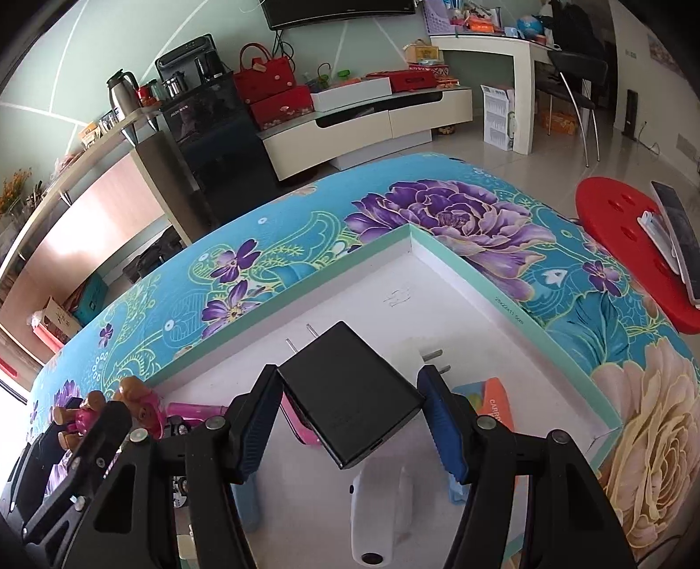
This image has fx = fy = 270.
Give me the depth of the charger at (349, 394). (in mm) Answer: about 95 millimeters
Is pixel (232, 386) or pixel (137, 396) the nearer one? Answer: pixel (137, 396)
Looking at this photo, is pixel (334, 142) or the tray at (477, 279) farther from where the picture was taken? Answer: pixel (334, 142)
Say the depth of pixel (499, 308). (in mm) Answer: about 169 millimeters
What's the depth to pixel (188, 403), in mm? Answer: about 190 millimeters
Please report the distance between the lens and pixel (273, 174). (in mm) Answer: about 1149 millimeters
Work out how far pixel (309, 75) is from the camera's viewpoint. (in mm) Answer: about 1176 millimeters
